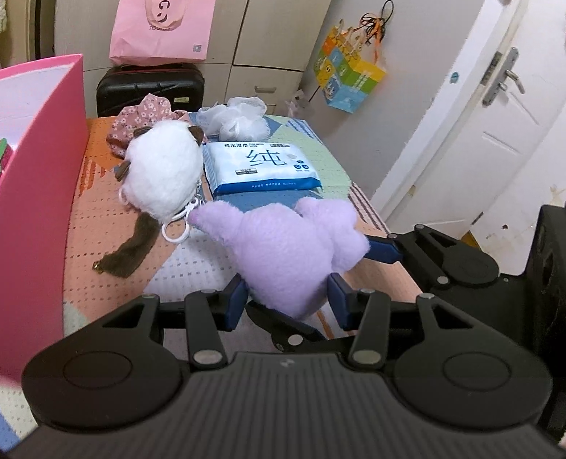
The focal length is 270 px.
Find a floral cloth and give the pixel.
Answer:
(137,119)

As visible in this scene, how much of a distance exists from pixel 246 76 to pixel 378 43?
22.10 inches

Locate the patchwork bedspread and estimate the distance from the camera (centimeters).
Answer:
(101, 217), 20.6 centimeters

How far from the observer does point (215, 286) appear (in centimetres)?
20.4

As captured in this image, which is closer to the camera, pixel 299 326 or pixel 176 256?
pixel 299 326

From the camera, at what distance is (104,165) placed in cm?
24.1

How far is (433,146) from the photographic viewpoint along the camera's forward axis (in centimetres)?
71.8

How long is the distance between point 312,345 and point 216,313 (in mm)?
48

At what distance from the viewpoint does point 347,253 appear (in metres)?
0.182

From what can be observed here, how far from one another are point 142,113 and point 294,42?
0.997 metres

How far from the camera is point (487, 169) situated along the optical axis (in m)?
0.889

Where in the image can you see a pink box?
(36, 195)

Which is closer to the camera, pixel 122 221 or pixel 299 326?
pixel 299 326

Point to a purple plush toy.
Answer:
(282, 242)

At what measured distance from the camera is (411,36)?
580 millimetres

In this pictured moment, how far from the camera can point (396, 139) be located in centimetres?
73.0

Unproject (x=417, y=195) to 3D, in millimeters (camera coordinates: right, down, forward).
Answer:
(479, -116, 881)

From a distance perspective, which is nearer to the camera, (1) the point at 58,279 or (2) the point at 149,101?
(1) the point at 58,279

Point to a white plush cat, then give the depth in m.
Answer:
(163,173), 0.191 m

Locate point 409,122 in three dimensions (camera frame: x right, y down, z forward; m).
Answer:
(0.361, -0.302, 0.673)

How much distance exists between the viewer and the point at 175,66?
2.375 feet

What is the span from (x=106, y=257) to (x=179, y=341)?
0.085 m

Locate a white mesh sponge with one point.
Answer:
(233, 117)
